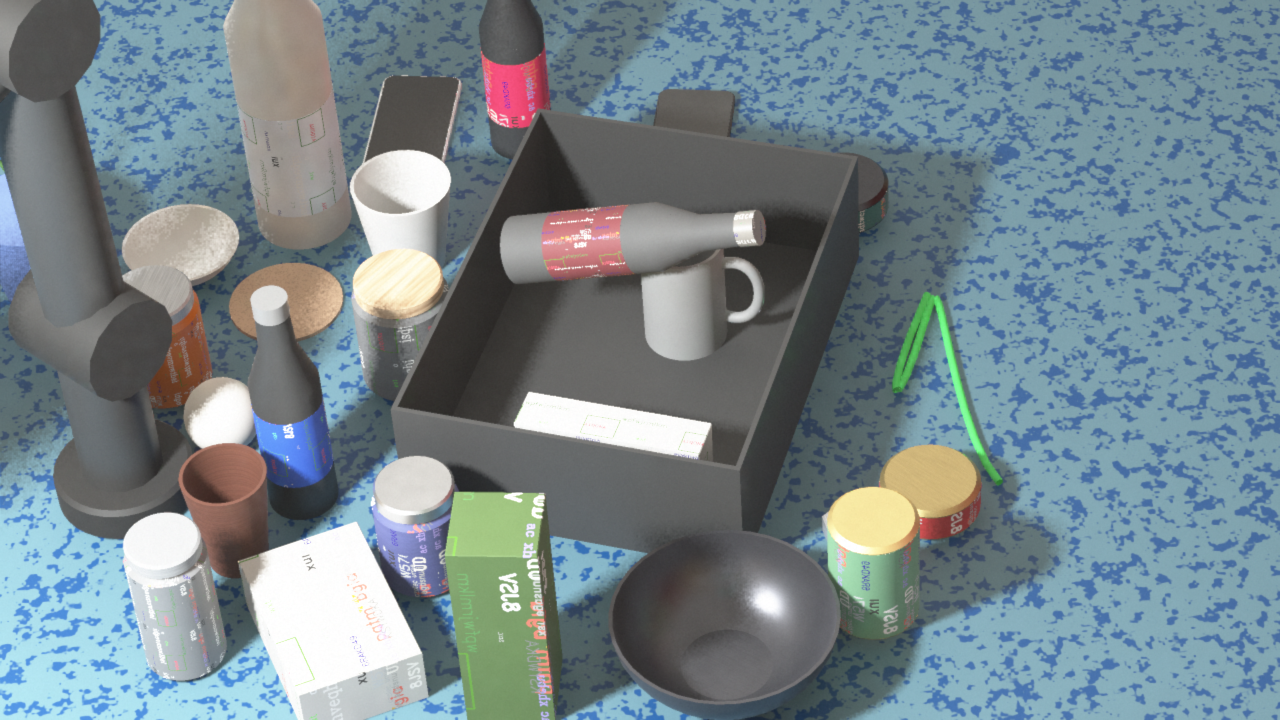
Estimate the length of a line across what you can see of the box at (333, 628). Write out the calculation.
Physical size ~ 11.0 cm
Opposite edges: (270, 657), (395, 601)
Apparent size = sqrt((395 - 270)**2 + (657 - 601)**2) = 137 px
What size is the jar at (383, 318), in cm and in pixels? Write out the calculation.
Physical size ~ 11.2 cm
Opposite edges: (361, 364), (416, 251)
Apparent size = sqrt((416 - 361)**2 + (364 - 251)**2) = 126 px
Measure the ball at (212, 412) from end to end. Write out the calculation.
Physical size ~ 5.8 cm
Opposite edges: (184, 414), (251, 410)
Apparent size = sqrt((251 - 184)**2 + (414 - 410)**2) = 67 px
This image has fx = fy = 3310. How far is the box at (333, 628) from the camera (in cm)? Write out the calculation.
Depth = focal length * physical size / apparent size = 3310 * 11.0 / 137 = 265.8 cm
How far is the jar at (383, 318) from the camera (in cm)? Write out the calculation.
Depth = focal length * physical size / apparent size = 3310 * 11.2 / 126 = 294.2 cm
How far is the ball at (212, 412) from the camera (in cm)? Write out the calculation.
Depth = focal length * physical size / apparent size = 3310 * 5.8 / 67 = 286.5 cm
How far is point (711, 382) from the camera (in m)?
2.913
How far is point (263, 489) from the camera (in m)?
2.725
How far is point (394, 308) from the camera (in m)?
2.839
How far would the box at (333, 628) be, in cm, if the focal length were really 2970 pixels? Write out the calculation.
Depth = focal length * physical size / apparent size = 2970 * 11.0 / 137 = 238.5 cm
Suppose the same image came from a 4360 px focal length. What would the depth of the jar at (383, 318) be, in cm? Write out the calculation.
Depth = focal length * physical size / apparent size = 4360 * 11.2 / 126 = 387.6 cm
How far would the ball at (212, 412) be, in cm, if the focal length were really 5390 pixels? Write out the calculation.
Depth = focal length * physical size / apparent size = 5390 * 5.8 / 67 = 466.6 cm
